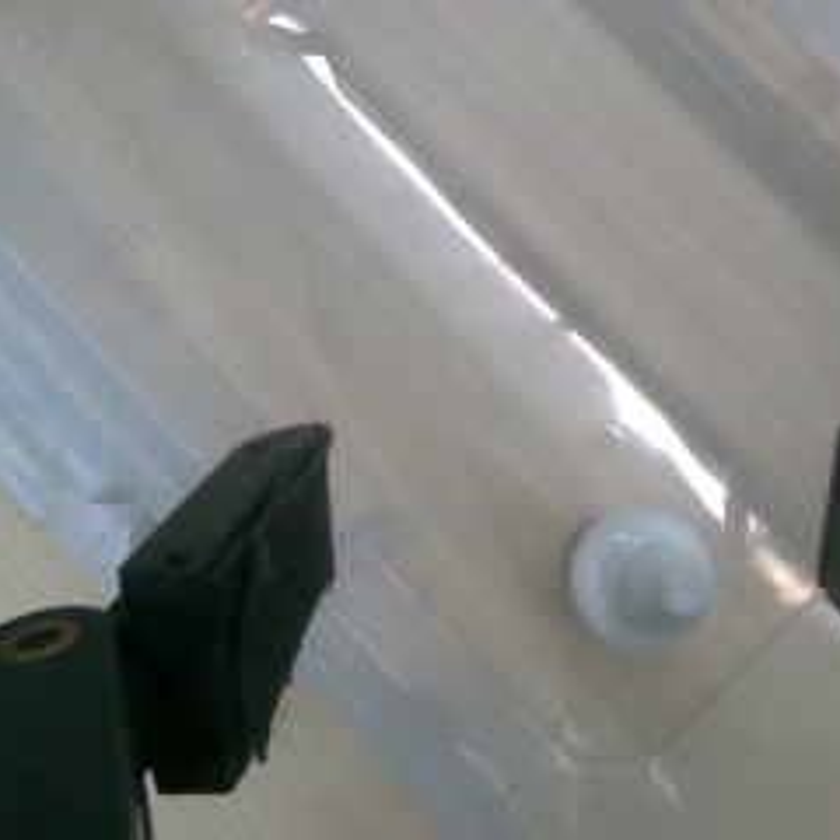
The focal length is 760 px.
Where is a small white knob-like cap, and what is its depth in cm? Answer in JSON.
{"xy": [638, 554], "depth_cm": 21.7}
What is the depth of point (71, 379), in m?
0.14
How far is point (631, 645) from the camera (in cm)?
21.6
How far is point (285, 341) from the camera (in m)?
0.22
